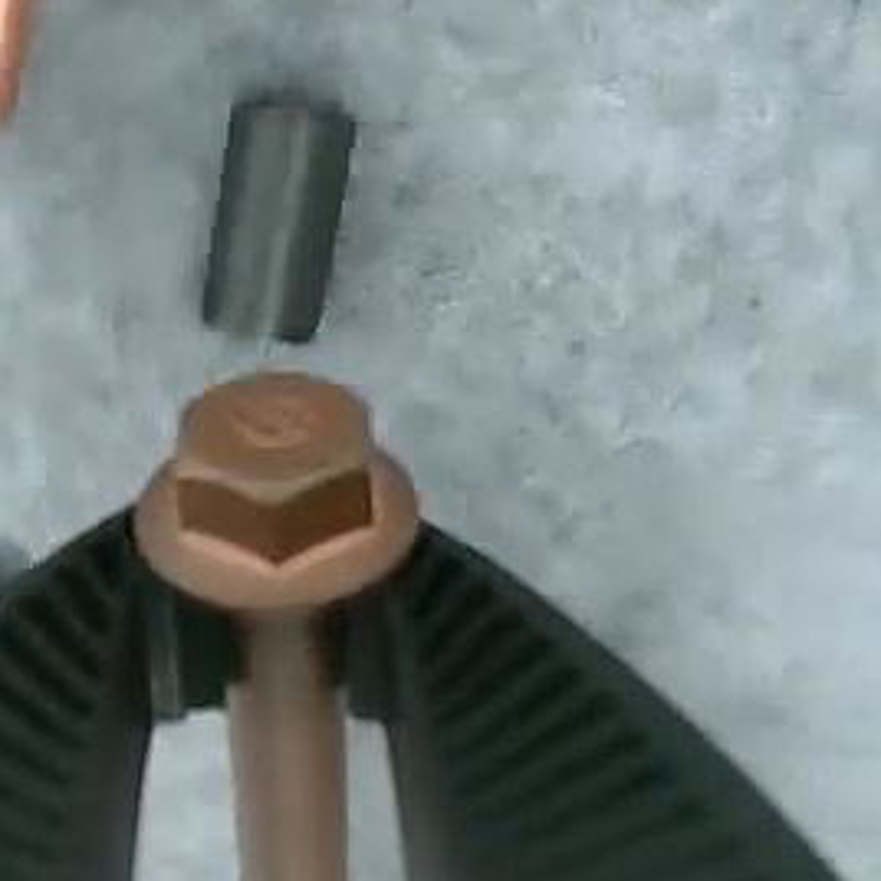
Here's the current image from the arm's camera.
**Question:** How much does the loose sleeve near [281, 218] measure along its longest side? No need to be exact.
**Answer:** approximately 4 centimetres

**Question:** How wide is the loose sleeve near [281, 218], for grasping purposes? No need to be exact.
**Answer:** approximately 2 centimetres

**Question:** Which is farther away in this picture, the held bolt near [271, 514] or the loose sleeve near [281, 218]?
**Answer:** the loose sleeve

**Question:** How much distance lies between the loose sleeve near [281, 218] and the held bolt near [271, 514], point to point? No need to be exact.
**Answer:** approximately 11 centimetres

